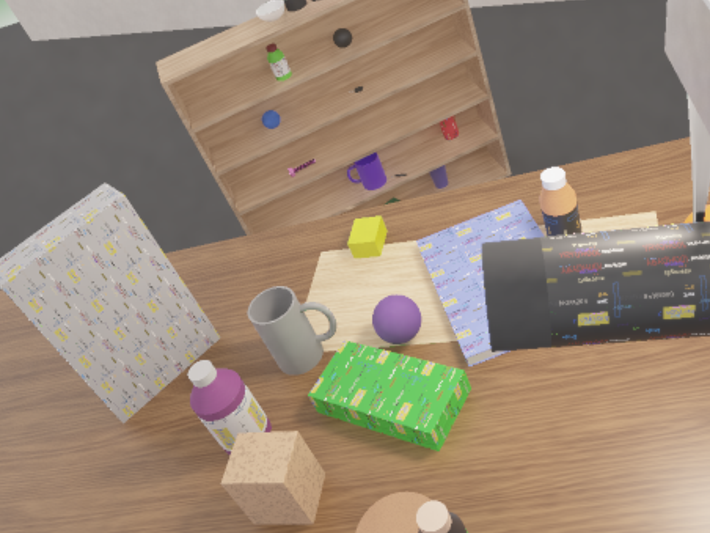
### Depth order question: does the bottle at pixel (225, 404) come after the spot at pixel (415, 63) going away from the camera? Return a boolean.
False

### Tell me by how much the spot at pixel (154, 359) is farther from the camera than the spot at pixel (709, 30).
~0.705 m

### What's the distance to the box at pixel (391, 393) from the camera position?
~0.913 m

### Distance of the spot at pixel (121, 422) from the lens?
~1.085 m

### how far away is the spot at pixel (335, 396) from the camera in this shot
~0.939 m

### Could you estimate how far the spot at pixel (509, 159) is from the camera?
~2.660 m

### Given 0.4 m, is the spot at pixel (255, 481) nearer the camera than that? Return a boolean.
False

